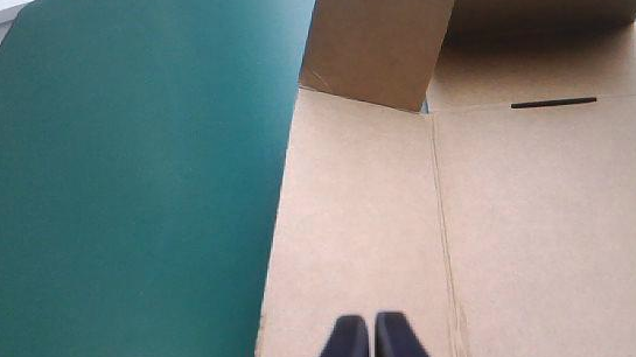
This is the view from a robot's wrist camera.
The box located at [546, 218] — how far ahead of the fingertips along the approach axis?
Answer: 22.1 centimeters
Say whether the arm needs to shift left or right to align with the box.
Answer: right
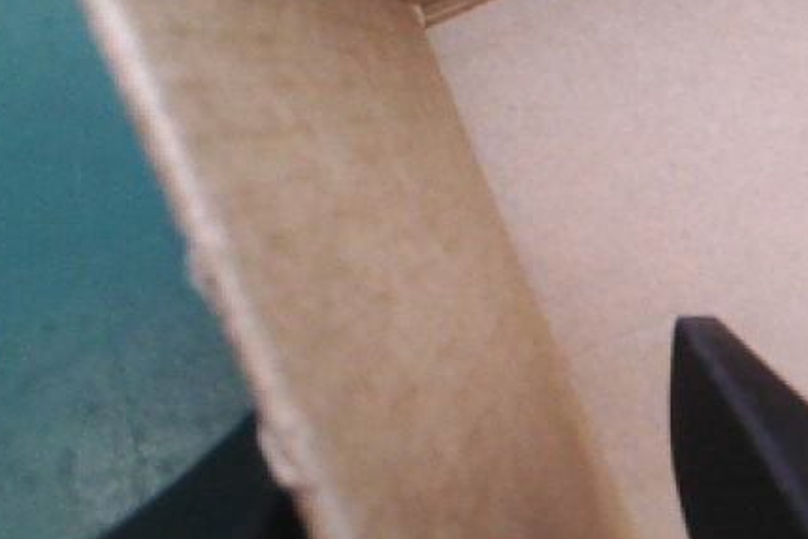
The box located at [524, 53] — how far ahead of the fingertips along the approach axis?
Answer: 7.3 centimeters
